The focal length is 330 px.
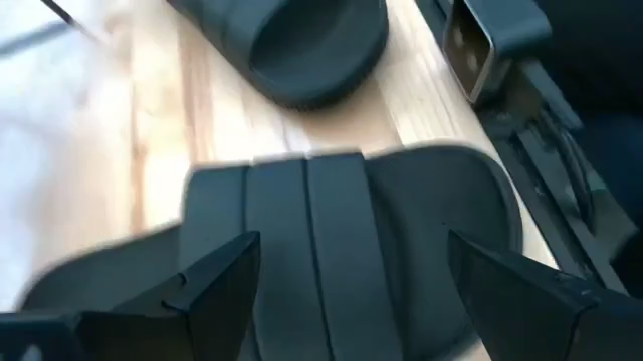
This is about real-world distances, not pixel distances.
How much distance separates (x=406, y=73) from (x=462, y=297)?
0.150 metres

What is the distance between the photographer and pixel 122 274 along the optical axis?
0.175m

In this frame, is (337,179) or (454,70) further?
(454,70)

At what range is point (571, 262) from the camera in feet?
0.492

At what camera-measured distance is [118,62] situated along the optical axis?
0.281 metres

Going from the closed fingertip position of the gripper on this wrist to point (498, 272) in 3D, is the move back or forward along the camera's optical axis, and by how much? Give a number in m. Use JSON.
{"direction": "back", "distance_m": 0.031}

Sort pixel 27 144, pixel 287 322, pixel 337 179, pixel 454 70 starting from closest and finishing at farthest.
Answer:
pixel 287 322 → pixel 337 179 → pixel 454 70 → pixel 27 144

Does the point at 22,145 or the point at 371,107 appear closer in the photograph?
the point at 371,107

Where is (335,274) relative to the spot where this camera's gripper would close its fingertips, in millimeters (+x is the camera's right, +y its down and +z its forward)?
(-6, 12, 4)

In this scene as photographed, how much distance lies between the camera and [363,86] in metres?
0.208

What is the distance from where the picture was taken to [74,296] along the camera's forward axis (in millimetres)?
173

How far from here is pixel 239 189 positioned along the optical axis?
133 millimetres

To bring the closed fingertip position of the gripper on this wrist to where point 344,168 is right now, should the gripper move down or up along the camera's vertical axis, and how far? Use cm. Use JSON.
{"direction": "up", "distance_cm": 2.5}

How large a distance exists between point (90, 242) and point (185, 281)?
8.01 inches

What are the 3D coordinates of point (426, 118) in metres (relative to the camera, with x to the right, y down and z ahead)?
(0.060, -0.038, 0.190)

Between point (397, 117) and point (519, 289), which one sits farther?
point (397, 117)

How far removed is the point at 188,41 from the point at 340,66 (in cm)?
15.8

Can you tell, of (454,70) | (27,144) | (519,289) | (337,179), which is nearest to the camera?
(519,289)

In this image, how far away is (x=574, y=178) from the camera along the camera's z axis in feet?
0.504

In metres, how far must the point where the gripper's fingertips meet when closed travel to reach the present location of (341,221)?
0.015

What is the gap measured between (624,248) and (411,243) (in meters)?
0.104

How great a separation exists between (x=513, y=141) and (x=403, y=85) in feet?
0.234

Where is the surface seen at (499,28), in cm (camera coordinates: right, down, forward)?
(7.7, -6.9, 14.2)

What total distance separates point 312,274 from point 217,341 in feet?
0.153

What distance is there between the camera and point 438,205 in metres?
0.152

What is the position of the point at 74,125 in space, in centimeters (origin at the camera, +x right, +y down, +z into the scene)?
(-20.7, -4.9, 26.8)

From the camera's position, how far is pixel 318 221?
12.3cm
